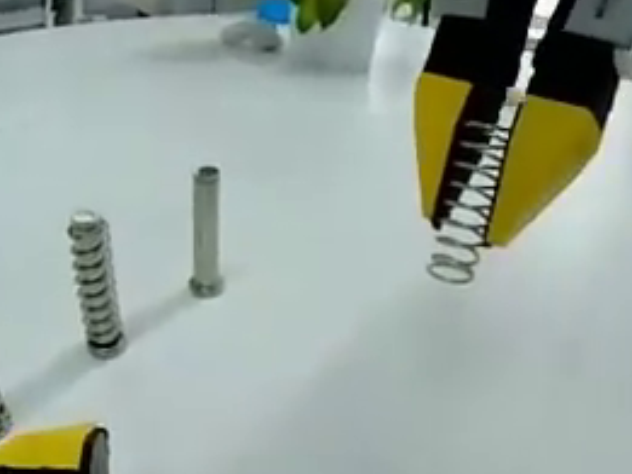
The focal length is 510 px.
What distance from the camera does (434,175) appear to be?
6.10 inches

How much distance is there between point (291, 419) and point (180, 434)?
4.0 cm

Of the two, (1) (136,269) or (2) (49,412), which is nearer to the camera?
(2) (49,412)

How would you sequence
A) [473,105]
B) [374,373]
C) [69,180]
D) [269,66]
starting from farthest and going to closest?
[269,66]
[69,180]
[374,373]
[473,105]

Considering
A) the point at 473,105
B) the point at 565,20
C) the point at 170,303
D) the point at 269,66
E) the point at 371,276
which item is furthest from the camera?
the point at 269,66

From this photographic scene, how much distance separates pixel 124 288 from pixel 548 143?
0.191 metres

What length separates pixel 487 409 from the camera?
0.182 meters

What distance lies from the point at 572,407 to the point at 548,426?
0.018m

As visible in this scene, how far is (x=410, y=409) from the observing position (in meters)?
0.182

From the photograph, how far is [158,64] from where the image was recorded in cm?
68.3

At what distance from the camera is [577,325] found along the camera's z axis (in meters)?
0.233

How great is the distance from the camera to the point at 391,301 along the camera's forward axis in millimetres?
244

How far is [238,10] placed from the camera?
141.1 cm

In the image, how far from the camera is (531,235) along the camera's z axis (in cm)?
32.1

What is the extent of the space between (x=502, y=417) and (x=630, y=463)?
5.5cm

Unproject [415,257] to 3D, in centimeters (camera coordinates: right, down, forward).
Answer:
(5.5, 1.2, 28.2)

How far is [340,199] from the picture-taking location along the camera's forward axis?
1.120ft

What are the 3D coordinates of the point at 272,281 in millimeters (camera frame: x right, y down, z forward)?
(-22, 22, 250)

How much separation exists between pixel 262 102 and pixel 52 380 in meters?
0.423

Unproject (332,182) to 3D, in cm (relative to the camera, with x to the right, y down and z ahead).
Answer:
(1.2, -3.9, 36.6)

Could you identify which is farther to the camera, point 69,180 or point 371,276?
point 69,180

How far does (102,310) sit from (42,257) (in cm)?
9.0

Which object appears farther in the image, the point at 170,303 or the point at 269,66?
the point at 269,66
